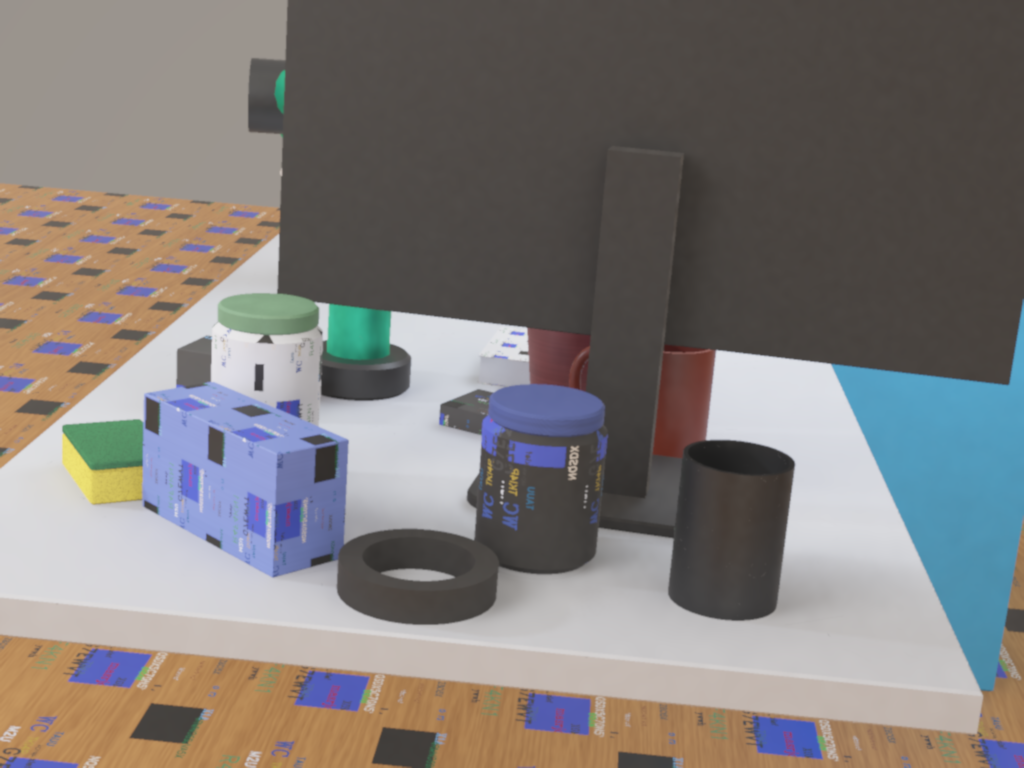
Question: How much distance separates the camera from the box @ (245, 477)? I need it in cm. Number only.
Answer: 108.9

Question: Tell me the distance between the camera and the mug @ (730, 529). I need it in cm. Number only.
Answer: 105.5

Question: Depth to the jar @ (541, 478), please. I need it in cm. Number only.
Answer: 109.9

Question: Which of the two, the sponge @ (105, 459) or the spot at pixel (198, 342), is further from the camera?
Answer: spot at pixel (198, 342)

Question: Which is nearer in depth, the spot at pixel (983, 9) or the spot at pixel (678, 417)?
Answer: spot at pixel (983, 9)

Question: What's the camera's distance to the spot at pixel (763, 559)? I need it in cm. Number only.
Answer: 106.6

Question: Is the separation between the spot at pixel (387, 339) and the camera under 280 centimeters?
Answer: yep

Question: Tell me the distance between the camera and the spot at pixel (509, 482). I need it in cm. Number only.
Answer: 110.6

